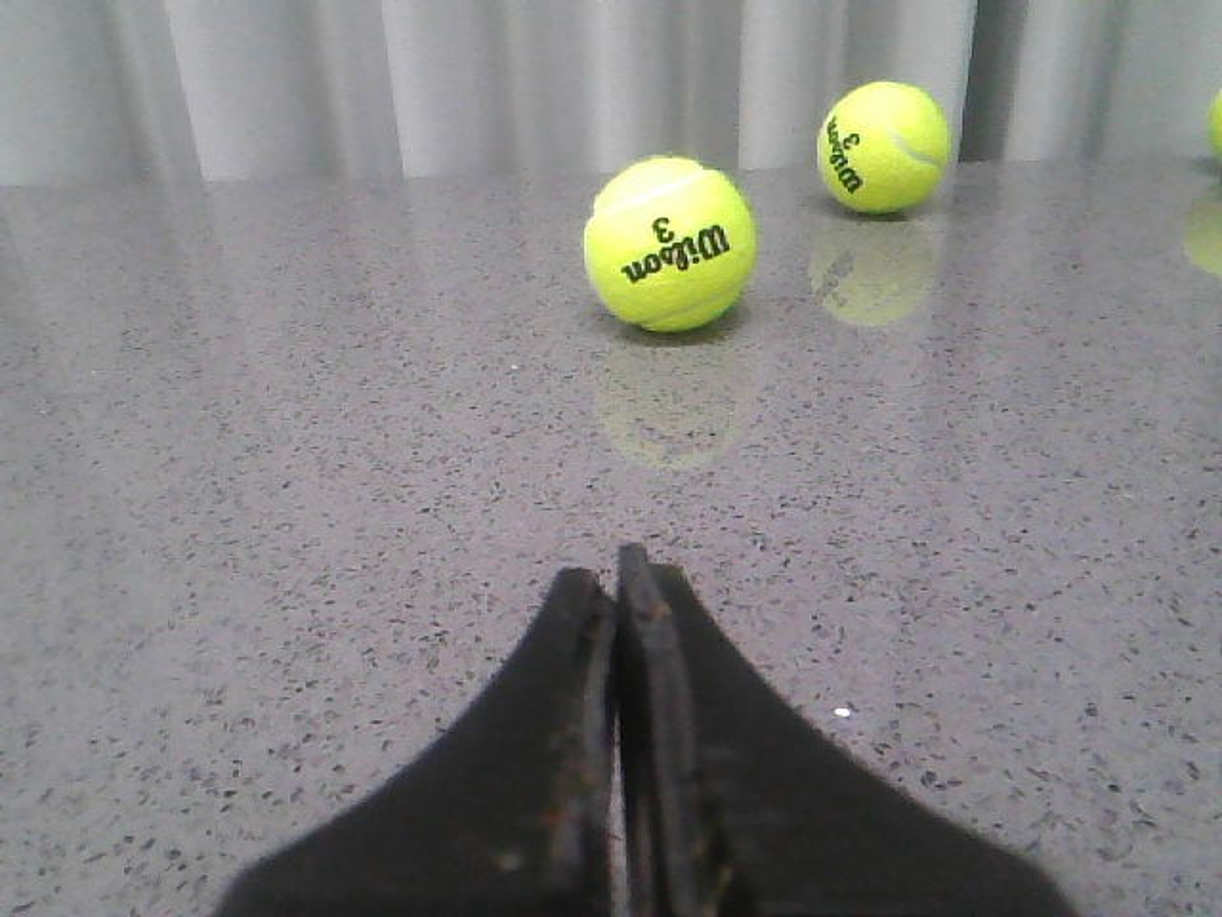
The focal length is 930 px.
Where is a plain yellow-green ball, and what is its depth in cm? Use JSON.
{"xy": [669, 239], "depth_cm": 34.2}
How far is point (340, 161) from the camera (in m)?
0.657
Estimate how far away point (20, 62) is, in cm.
63.1
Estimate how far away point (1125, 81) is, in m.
0.609
